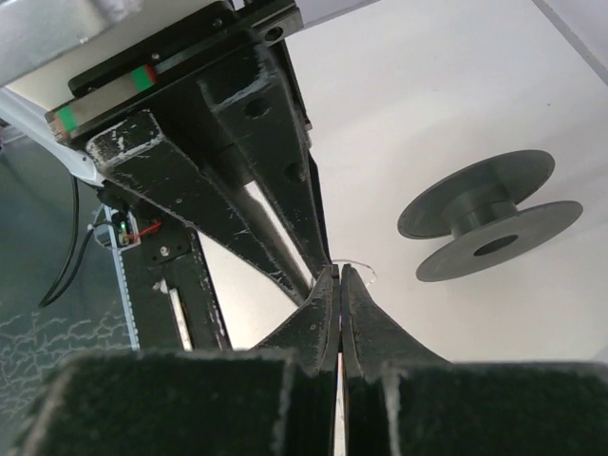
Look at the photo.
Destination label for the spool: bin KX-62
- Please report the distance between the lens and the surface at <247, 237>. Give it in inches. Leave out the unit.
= 6.2
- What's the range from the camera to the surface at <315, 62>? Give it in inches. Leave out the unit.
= 29.3
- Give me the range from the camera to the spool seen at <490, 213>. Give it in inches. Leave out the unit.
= 16.6
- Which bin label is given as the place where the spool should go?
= The spool should go in bin KX-62.
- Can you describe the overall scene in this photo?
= A dark, empty-looking spool lies on a white surface at the right, while a worn black mechanical arm or gripper with green and red markings reaches in from the upper left. Dark pointed gripper fingers rise from the bottom edge, and cables and a grey floor are visible at the left.
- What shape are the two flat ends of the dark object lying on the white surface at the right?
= They are round, like flat discs.
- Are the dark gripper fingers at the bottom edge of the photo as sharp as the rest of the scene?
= No, the parts nearest the bottom edge look blurrier than the rest of the scene.
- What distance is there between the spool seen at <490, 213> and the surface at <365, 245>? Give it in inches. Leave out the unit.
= 8.3
